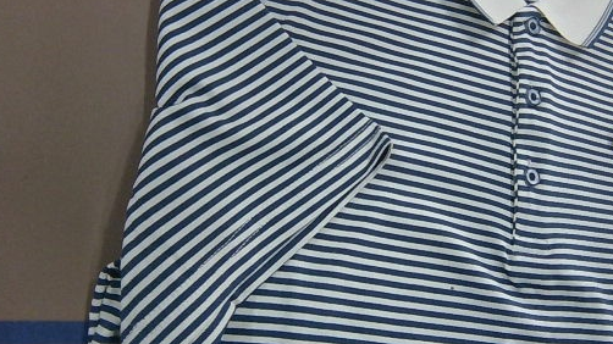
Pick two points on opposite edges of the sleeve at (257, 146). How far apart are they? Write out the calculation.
Physical size ≈ 12.0 cm
Opposite edges: (146, 130), (384, 165)
Apparent size = √((384 − 146)² + (165 − 130)²) = 241 px
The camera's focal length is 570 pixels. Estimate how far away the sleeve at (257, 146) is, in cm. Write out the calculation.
Depth = focal length × physical size ÷ apparent size = 570 × 12.0 ÷ 241 = 28.4 cm
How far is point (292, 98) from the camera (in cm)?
29.7
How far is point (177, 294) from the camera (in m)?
0.25
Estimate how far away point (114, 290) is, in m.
0.25
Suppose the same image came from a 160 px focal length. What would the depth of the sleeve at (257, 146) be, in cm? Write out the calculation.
Depth = focal length × physical size ÷ apparent size = 160 × 12.0 ÷ 241 = 8.0 cm
